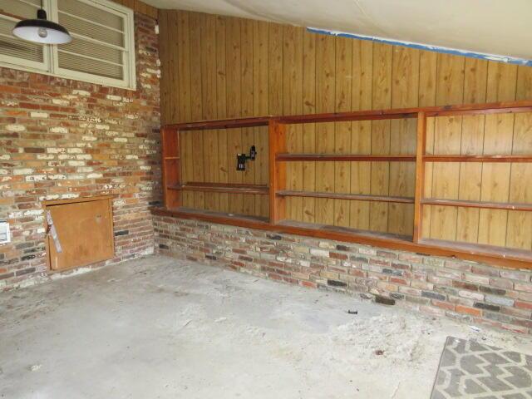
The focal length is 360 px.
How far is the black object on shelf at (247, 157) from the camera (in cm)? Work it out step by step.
Edge pixels: (255, 147), (236, 168)
Actual size: about 34.3 cm
Apparent size = sqrt((255 - 236)^2 + (168 - 147)^2) = 28 px
Distance = focal length * actual size / apparent size = 360 * 34.3 / 28 = 441.0 cm
